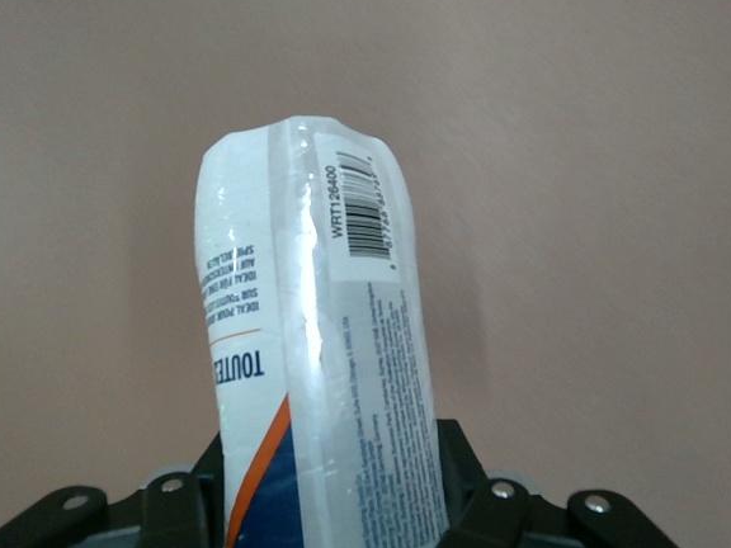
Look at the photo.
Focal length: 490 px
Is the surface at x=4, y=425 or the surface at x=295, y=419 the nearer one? surface at x=295, y=419
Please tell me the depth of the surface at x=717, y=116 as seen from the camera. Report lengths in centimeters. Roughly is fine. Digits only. 20
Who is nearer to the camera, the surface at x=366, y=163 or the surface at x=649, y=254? surface at x=366, y=163
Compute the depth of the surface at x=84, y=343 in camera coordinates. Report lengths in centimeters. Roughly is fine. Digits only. 21
